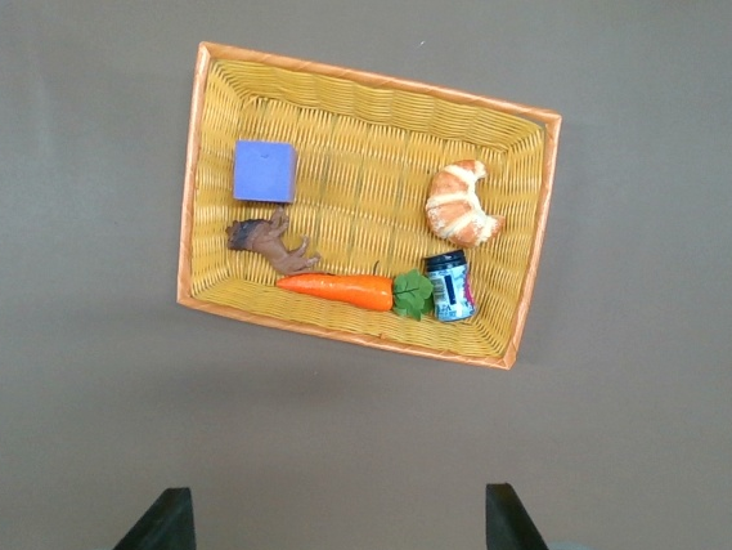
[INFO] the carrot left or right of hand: left
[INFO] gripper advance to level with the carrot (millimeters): 437
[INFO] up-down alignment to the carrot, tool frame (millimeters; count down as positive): -36
